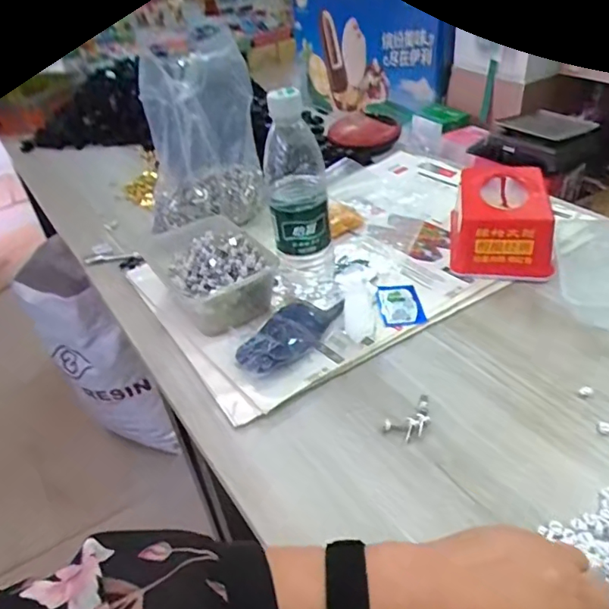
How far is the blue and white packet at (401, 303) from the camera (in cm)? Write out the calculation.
Edges: (377, 305), (422, 305)
Physical span ≈ 4.9 cm
Span in the image = 422 - 377 = 45 px
Focal length ≈ 530 px
Distance = focal length × physical span / span in the image = 530 × 4.9 / 45 = 57.7 cm
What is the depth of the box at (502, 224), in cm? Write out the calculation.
Edges: (502, 164), (502, 278)
Physical span ≈ 13.7 cm
Span in the image = 278 - 164 = 114 px
Distance = focal length × physical span / span in the image = 530 × 13.7 / 114 = 63.7 cm
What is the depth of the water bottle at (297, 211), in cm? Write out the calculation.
Edges: (286, 86), (313, 304)
Physical span ≈ 22.6 cm
Span in the image = √((313 - 286)² + (304 - 86)²) = 220 px
Distance = focal length × physical span / span in the image = 530 × 22.6 / 220 = 54.4 cm
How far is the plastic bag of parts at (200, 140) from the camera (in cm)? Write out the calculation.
Edges: (215, 24), (235, 223)
Physical span ≈ 24.8 cm
Span in the image = √((235 - 215)² + (223 - 24)²) = 200 px
Distance = focal length × physical span / span in the image = 530 × 24.8 / 200 = 65.7 cm
